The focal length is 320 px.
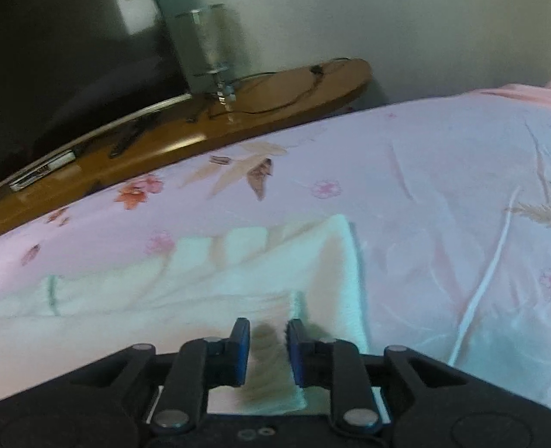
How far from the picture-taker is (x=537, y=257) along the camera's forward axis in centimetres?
17.3

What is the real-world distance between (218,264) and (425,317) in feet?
0.47

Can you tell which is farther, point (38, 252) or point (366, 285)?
point (38, 252)

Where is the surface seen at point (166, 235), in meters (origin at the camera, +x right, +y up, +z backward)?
(-0.097, -0.009, -0.277)

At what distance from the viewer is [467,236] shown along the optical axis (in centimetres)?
20.5

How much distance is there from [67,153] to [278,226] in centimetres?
83.3

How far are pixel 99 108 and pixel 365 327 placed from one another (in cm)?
82.2

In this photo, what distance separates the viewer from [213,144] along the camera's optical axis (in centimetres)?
64.7

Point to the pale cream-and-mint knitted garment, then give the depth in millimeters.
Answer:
(198,285), 211 millimeters

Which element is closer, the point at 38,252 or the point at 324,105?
the point at 38,252

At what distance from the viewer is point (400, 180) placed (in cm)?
26.8

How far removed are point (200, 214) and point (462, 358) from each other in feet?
0.78

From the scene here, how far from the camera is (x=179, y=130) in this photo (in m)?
0.71

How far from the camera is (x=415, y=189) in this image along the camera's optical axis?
0.838 ft

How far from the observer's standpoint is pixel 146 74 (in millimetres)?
683

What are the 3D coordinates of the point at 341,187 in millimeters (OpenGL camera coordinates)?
(58, 32, -276)

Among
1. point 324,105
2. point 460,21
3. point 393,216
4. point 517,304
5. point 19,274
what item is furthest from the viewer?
point 460,21

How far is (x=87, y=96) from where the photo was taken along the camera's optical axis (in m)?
0.68
